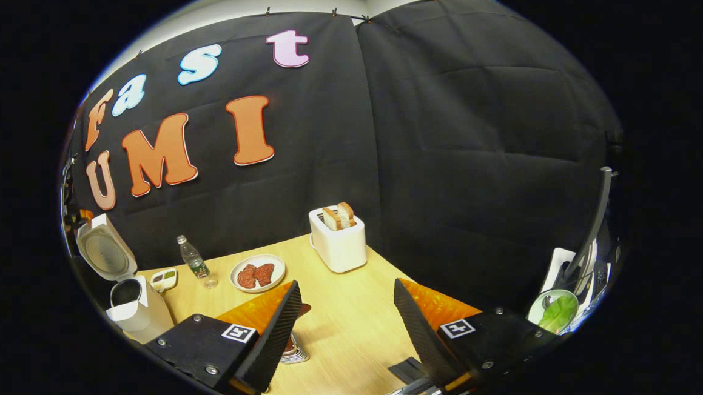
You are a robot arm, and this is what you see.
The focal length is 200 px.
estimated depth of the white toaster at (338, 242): 472 mm
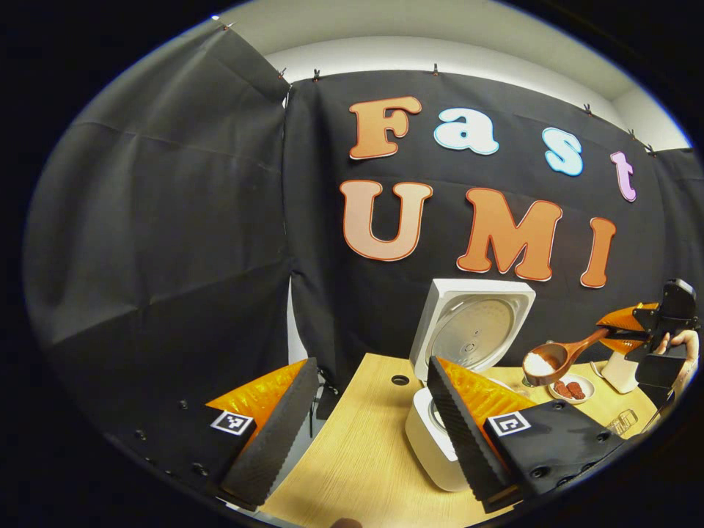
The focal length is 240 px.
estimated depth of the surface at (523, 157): 566 mm
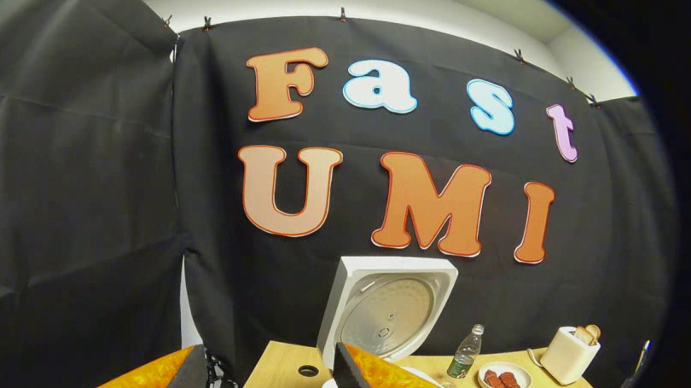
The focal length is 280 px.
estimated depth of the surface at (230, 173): 869 mm
